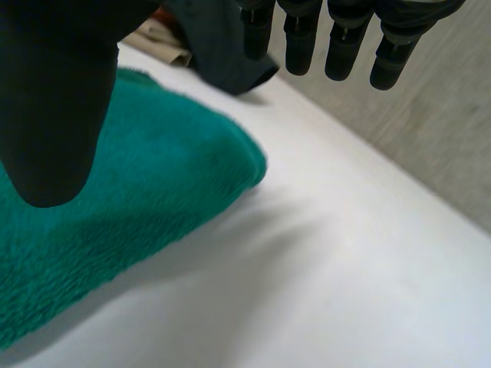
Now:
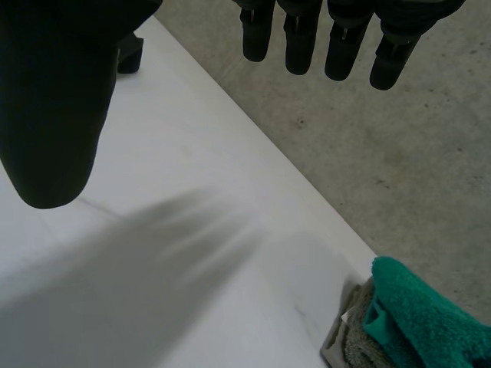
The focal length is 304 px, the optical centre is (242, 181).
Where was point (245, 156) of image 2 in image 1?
[455, 255]
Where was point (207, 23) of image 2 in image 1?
[352, 83]
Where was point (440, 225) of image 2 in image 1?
out of view
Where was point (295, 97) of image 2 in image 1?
[489, 155]
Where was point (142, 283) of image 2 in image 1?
out of view
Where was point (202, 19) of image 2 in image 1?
[346, 80]
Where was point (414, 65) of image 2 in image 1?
out of view
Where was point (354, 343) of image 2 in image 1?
out of view
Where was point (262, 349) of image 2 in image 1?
out of view
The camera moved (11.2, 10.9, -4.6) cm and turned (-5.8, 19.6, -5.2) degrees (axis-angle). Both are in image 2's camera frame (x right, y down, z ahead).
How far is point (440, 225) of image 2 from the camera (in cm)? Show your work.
Match in image 1: out of view, so can't triangulate
Estimated depth ~ 58.1 cm
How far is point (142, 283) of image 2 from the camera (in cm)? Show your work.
Match in image 1: out of view, so can't triangulate
Estimated depth ~ 20.1 cm
